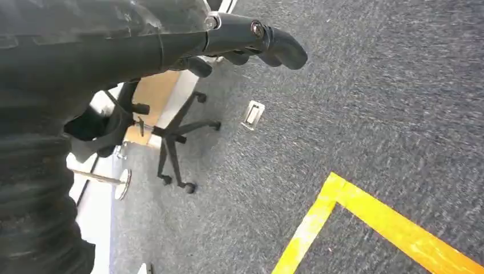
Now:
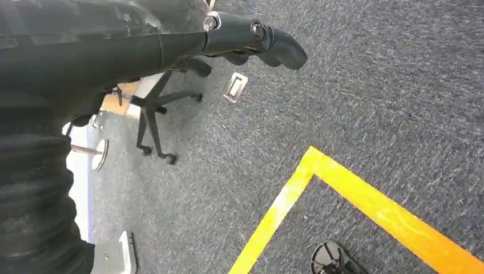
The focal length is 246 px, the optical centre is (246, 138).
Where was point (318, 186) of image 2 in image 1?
[342, 215]
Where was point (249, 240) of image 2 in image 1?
[271, 273]
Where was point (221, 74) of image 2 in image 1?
[238, 103]
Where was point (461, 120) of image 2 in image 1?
out of view
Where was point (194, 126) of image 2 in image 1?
[213, 154]
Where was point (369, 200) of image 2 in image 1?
[400, 231]
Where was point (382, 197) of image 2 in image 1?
[415, 227]
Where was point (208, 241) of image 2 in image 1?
out of view
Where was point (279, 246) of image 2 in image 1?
out of view
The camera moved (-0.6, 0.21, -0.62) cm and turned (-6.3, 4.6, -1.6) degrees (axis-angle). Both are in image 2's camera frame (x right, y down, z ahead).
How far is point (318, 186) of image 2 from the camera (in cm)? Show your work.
Same point in image 1: (342, 215)
Lens distortion: small
Corrected for the turn = (342, 215) rotated by (6.3, -4.6, 1.6) degrees = (316, 187)
Shift in x = 316 - 318 = -2 px, too small to triangulate
Depth: about 66.6 cm
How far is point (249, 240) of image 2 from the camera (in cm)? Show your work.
Same point in image 1: (271, 273)
Lens distortion: small
Corrected for the turn = (271, 273) rotated by (6.3, -4.6, 1.6) degrees = (247, 240)
Shift in x = 247 - 249 = -2 px, too small to triangulate
Depth: about 80.1 cm
